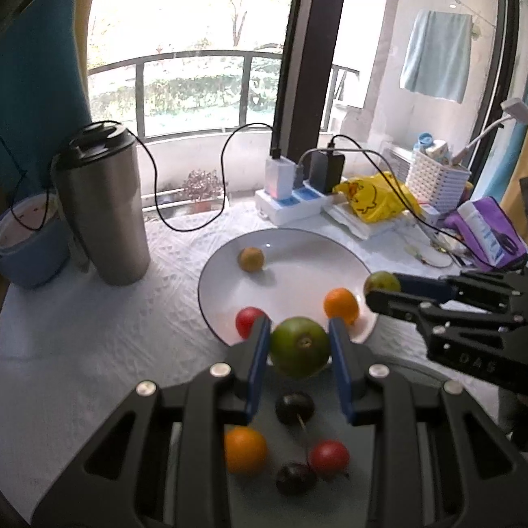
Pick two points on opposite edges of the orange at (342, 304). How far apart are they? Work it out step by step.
True size ~ 3.4 cm
Edges: (324, 299), (359, 310)
Size in the image = sqrt((359 - 324)**2 + (310 - 299)**2) = 37 px
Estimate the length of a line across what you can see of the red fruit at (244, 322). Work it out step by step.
True size ~ 2.6 cm
Edges: (237, 331), (257, 308)
Size in the image = sqrt((257 - 237)**2 + (331 - 308)**2) = 30 px
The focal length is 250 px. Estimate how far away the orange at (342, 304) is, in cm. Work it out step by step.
Distance from the camera = focal length * true size / size in the image = 250 * 3.4 / 37 = 23.0 cm
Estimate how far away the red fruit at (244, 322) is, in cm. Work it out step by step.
Distance from the camera = focal length * true size / size in the image = 250 * 2.6 / 30 = 21.7 cm
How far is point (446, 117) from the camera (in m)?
1.208
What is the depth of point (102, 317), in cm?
19.6
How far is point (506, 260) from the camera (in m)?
0.330
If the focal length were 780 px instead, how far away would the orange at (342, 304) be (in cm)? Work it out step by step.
Distance from the camera = focal length * true size / size in the image = 780 * 3.4 / 37 = 71.7 cm
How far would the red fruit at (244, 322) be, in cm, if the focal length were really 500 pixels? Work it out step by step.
Distance from the camera = focal length * true size / size in the image = 500 * 2.6 / 30 = 43.3 cm
